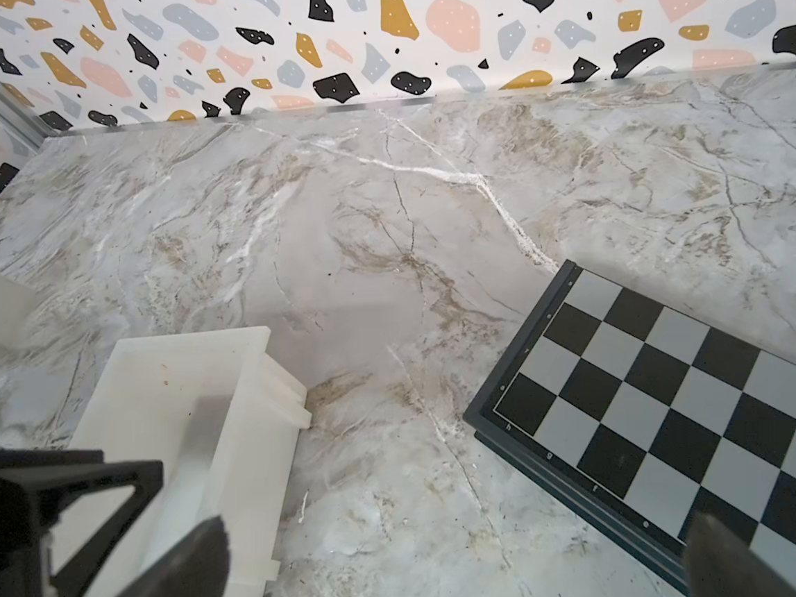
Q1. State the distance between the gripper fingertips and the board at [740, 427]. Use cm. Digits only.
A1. 20.8

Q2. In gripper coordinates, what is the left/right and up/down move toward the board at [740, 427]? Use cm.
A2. 14.5 right, 8.4 down

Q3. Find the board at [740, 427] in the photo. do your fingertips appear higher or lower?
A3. lower

